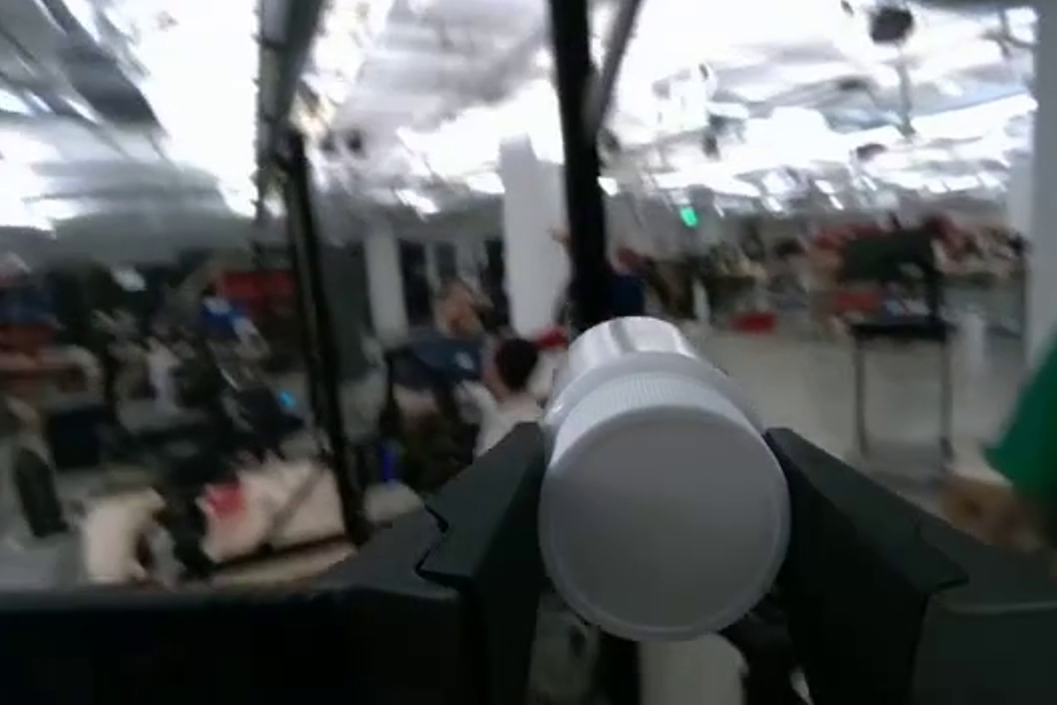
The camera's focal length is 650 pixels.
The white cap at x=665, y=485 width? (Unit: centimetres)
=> 3.4 cm
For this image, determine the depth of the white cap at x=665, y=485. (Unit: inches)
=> 3.5 in
